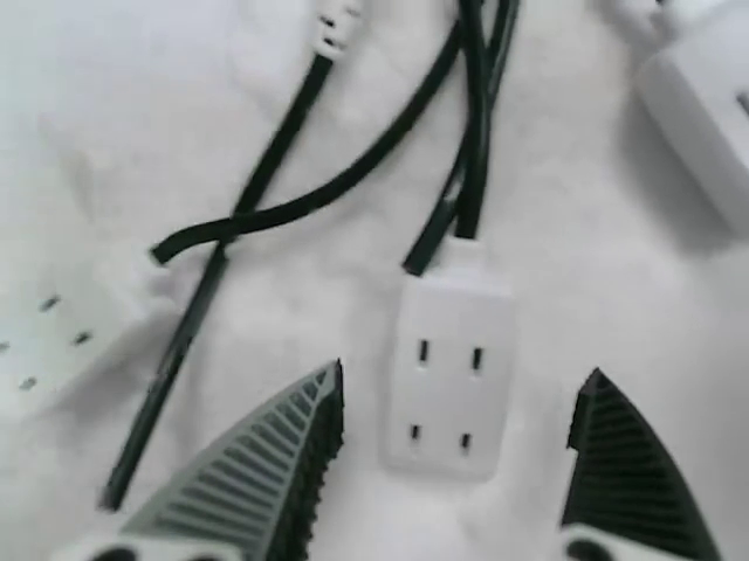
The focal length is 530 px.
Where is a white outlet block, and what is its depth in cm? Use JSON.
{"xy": [451, 374], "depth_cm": 13.0}
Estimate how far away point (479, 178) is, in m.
0.123
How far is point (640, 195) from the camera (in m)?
0.123
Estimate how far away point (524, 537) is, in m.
0.144
